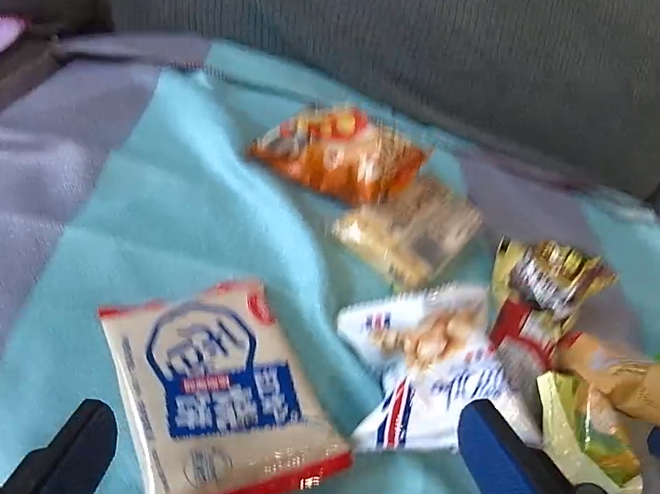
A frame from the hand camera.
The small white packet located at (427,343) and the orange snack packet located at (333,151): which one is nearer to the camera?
The small white packet.

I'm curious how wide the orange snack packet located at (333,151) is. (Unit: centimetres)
Roughly 7.5 cm.

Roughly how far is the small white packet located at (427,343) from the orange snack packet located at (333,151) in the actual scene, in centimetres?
Roughly 12.7 cm.

